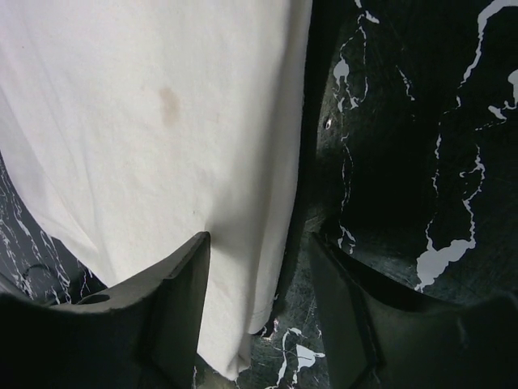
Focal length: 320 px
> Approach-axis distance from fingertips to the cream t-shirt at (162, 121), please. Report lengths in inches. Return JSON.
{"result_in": 1.4}
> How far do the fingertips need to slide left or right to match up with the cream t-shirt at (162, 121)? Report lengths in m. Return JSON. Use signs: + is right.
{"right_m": -0.042}
